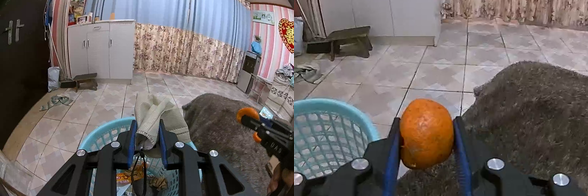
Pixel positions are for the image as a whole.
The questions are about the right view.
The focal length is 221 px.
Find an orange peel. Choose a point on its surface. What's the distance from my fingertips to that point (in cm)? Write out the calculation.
Where the fingertips would meet: at (427, 127), depth ≈ 12.9 cm
Orange peel: at (426, 133), depth ≈ 9.9 cm
Ahead = object depth - fingertip depth = 9.9 - 12.9 = -3.0 cm
Right of the fingertips ≈ -0.1 cm
Down from the fingertips ≈ -0.5 cm
Straight-line distance = sqrt(ahead^2 + right^2 + down^2) = sqrt((-3.0)^2 + (-0.1)^2 + (-0.5)^2) = 3.0 cm
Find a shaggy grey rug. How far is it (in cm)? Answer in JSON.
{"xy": [551, 117], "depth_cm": 25.4}
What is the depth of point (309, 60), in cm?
162.5
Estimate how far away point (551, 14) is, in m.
1.956
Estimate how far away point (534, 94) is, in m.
0.294
